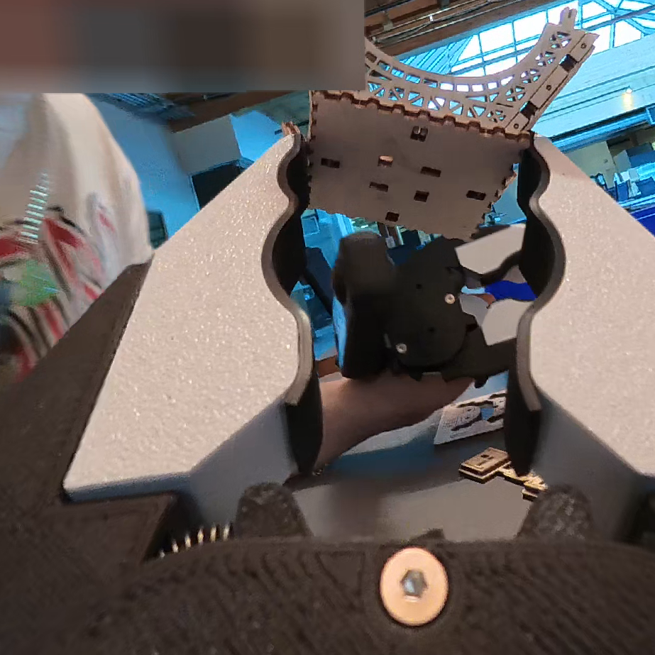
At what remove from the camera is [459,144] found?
112 millimetres

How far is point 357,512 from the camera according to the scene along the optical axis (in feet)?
1.19

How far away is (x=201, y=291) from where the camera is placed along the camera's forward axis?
3.54 inches

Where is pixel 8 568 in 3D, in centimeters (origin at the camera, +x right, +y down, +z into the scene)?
(-2.9, 2.0, 6.7)

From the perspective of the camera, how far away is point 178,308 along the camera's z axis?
3.47 inches

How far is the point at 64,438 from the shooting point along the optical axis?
2.97 inches

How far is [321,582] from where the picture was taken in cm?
5.8

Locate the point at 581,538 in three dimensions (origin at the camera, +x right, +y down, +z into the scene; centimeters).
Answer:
(2.6, 2.0, 6.0)

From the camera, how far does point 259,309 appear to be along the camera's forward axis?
86 mm

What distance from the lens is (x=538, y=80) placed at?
107 millimetres

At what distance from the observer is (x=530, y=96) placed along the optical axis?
10.7 cm
